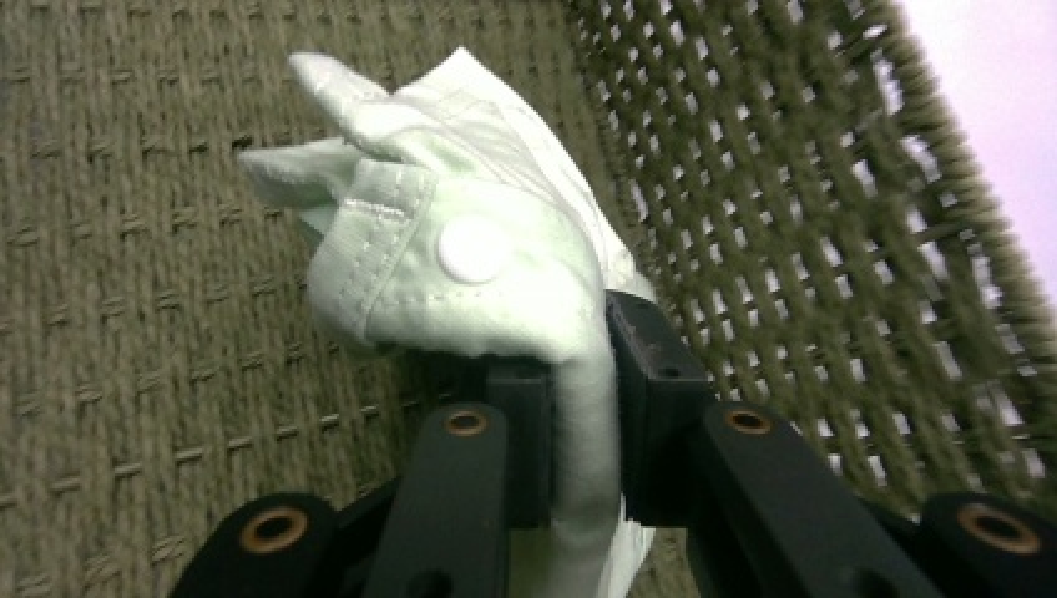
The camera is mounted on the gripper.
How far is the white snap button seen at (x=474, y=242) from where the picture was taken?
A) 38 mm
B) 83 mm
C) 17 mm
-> B
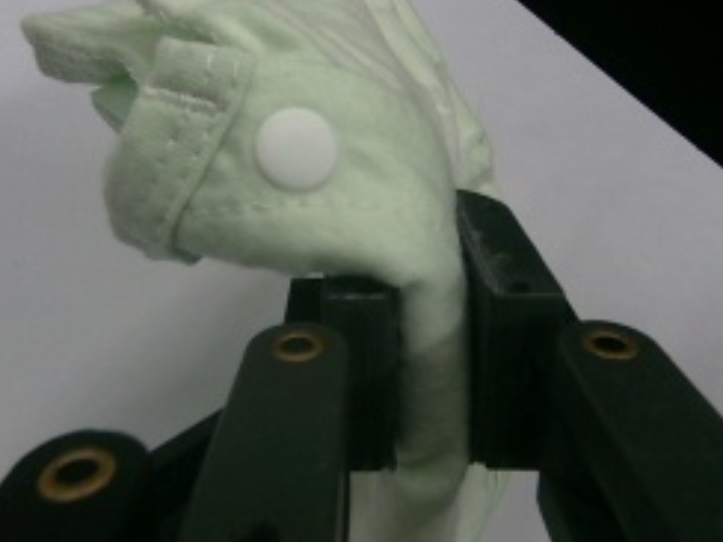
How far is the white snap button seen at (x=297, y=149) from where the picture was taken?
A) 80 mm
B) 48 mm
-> A
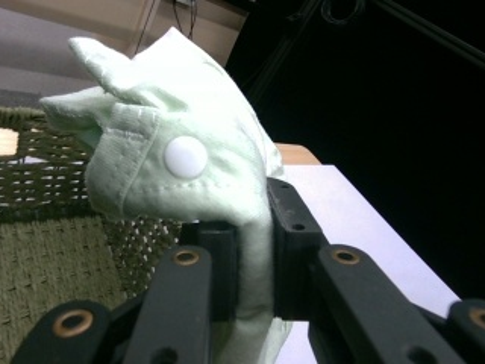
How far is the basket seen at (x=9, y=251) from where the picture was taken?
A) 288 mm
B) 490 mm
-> A
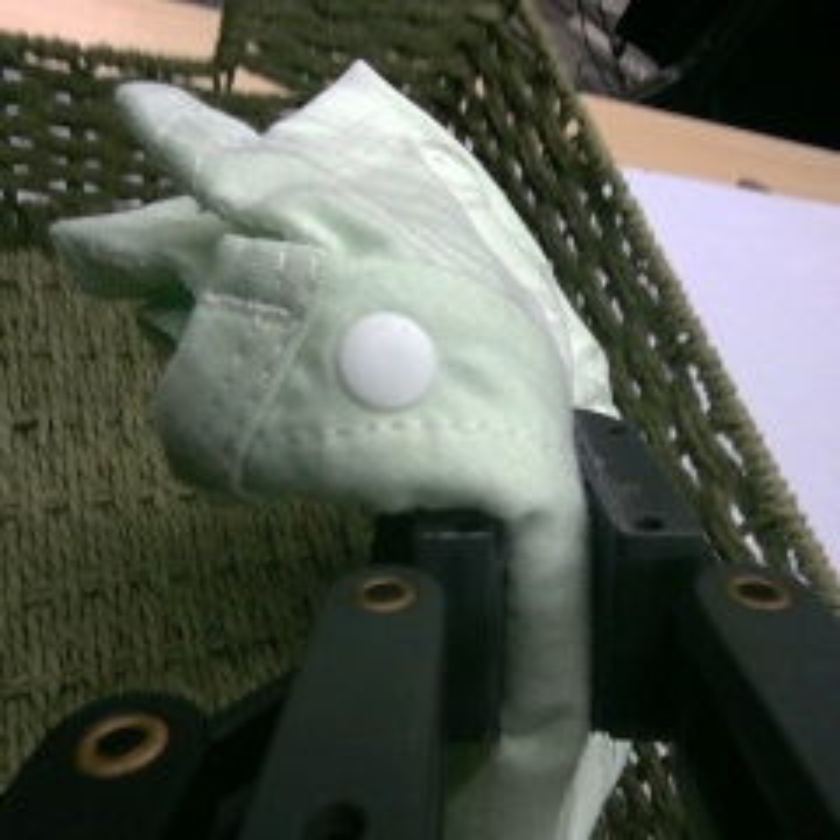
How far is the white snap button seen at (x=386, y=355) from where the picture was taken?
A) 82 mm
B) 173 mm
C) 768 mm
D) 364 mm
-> A
